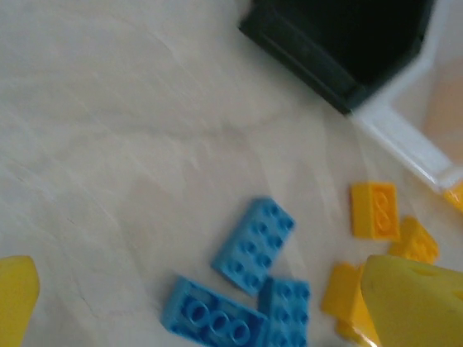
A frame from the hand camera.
Q1. A robot computes the horizontal offset from the blue brick at pixel (248, 254) to the small yellow brick at pixel (375, 212) in image pixels, with x increasing rightward. Is that offset negative or positive?
A1. positive

Q2. Which direction, right or left, is a sideways-moving arm going if it passes over the small yellow brick at pixel (375, 212) before the studs-up light-blue eight-stud brick at pixel (283, 297)?
A2. left

